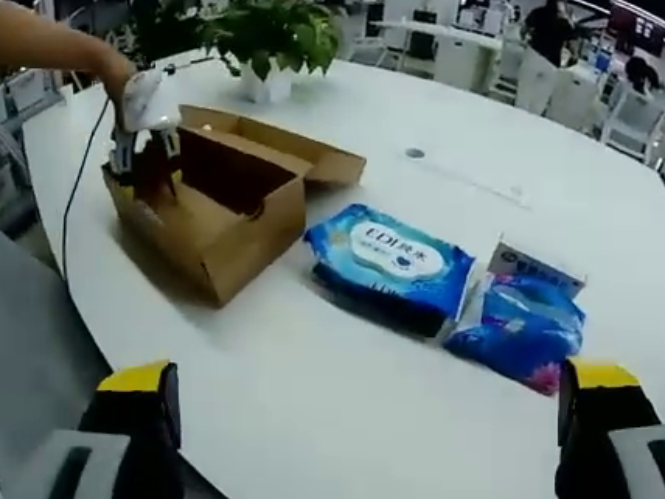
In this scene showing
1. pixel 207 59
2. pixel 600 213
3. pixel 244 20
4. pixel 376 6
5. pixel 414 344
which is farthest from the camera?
pixel 376 6

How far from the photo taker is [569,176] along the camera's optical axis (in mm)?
571

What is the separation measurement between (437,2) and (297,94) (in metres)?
5.095

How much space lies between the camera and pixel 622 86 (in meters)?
1.428

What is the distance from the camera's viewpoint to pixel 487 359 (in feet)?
0.928

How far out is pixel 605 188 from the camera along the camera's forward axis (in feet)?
1.778

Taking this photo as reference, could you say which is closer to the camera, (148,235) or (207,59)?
(148,235)

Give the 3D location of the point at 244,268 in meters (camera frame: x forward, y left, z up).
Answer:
(0.348, 0.095, -0.021)

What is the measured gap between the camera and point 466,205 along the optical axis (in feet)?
1.572

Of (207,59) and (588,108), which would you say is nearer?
(207,59)

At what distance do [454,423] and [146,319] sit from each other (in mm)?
335

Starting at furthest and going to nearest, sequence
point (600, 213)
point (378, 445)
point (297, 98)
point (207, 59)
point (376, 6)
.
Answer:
point (376, 6), point (207, 59), point (297, 98), point (600, 213), point (378, 445)

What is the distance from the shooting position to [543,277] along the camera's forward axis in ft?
1.016

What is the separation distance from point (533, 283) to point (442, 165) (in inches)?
13.37

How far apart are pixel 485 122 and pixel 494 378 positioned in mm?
706

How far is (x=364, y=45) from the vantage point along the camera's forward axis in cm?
256.4

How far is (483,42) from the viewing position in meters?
2.435

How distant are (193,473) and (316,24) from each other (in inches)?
34.18

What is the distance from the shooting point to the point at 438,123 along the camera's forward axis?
2.367 ft

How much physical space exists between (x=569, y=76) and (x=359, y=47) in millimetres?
1889

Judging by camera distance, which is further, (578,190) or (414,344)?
(578,190)

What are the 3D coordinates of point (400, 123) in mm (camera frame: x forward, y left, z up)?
(708, -153, 291)

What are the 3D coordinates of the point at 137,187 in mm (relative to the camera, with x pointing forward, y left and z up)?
(470, 327, 95)
